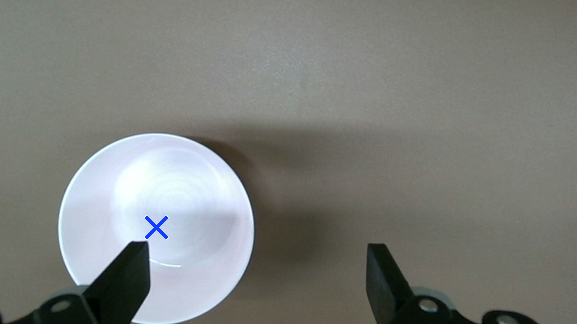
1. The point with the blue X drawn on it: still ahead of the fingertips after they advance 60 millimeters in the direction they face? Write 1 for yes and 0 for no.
1
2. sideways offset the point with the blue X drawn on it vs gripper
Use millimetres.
82 millimeters to the left to line up with the point with the blue X drawn on it.
